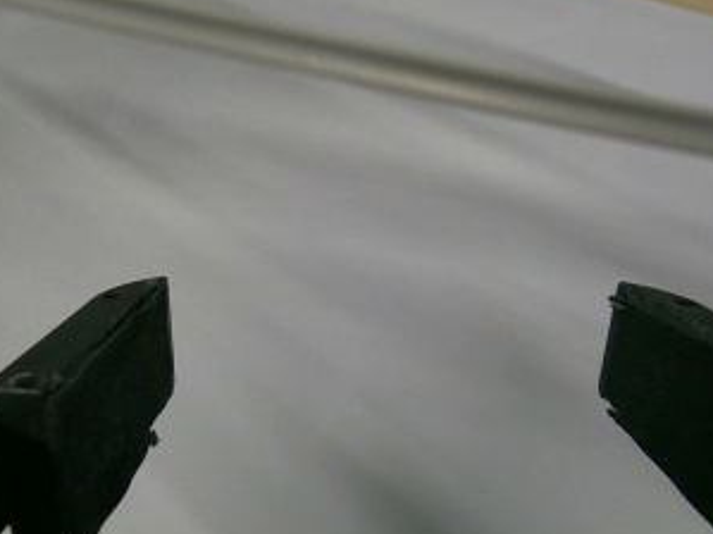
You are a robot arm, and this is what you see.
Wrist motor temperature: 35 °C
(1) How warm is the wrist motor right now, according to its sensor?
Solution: The wrist motor is at 35 °C.
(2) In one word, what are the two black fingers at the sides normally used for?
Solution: Gripping
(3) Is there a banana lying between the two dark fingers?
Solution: No, there isn't.
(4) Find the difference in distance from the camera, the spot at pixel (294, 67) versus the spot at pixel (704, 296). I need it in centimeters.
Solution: 8.0 cm
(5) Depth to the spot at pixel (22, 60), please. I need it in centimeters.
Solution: 26.8 cm
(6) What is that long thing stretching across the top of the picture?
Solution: A shiny greyish rod
